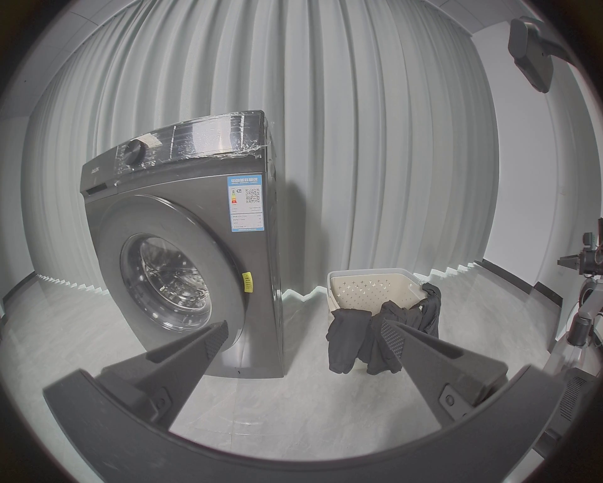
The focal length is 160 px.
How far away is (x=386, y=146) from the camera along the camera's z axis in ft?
2.760

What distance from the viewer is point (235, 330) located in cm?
35.4

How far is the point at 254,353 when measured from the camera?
453mm

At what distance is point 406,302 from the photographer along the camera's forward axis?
2.047 feet

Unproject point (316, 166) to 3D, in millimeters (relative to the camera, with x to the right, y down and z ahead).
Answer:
(83, -396, 820)

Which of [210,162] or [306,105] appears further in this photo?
[306,105]

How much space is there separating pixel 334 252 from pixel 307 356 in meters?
0.600

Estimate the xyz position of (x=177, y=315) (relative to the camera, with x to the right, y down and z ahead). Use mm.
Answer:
(-405, 242, 426)

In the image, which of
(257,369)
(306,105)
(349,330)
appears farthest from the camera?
(306,105)

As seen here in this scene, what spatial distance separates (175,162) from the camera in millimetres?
257

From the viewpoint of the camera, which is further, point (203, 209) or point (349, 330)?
point (349, 330)

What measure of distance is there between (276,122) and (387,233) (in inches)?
37.05

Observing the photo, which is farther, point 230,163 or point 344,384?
point 344,384

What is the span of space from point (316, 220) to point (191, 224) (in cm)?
72.4

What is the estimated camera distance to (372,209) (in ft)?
2.988

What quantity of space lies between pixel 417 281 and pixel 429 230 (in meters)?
0.761

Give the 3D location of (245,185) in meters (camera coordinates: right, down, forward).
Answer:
(-0.106, -0.107, 0.296)

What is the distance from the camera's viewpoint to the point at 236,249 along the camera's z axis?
336mm

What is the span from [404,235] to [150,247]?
1.351 metres

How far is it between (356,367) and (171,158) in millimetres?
877

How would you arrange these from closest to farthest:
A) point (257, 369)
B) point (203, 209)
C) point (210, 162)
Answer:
point (210, 162) → point (203, 209) → point (257, 369)

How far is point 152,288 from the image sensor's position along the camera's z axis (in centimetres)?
42.4

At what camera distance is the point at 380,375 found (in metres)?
0.514
